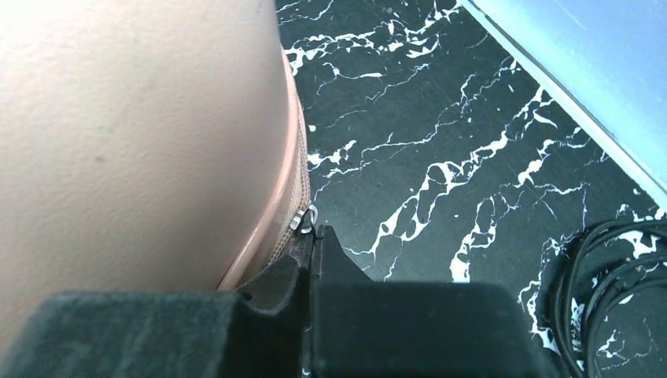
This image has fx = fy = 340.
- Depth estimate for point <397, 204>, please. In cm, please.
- 26.0 centimetres.
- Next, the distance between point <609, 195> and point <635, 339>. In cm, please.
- 10.9 centimetres.
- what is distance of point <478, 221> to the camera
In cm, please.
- 26.1 centimetres.
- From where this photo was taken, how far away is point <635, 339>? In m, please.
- 0.245 metres.
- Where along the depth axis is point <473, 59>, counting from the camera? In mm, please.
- 306 millimetres.
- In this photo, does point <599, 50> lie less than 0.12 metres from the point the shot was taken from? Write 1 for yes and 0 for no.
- 0
